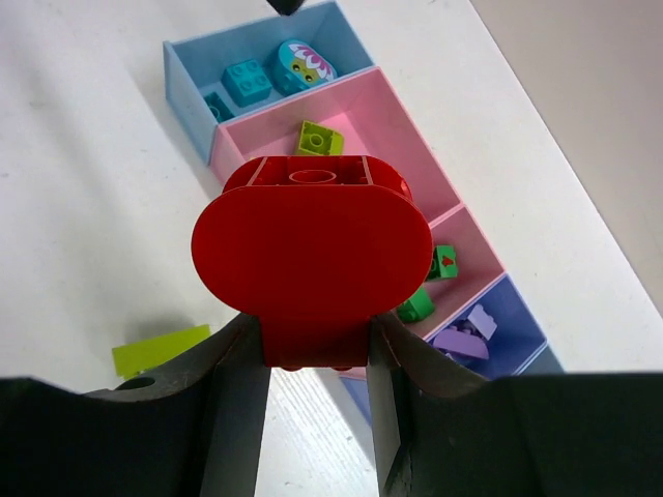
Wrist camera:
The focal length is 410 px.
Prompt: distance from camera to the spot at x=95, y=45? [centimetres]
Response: It's roughly 35.3 centimetres from the lens.

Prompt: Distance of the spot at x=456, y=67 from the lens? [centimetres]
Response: Close to 51.3 centimetres.

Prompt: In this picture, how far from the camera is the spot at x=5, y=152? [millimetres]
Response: Depth: 310 millimetres.

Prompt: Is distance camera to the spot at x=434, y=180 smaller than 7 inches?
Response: No

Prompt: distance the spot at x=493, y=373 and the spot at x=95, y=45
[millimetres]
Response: roughly 457 millimetres

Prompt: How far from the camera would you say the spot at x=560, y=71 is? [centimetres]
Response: The spot at x=560, y=71 sits about 50.3 centimetres away.

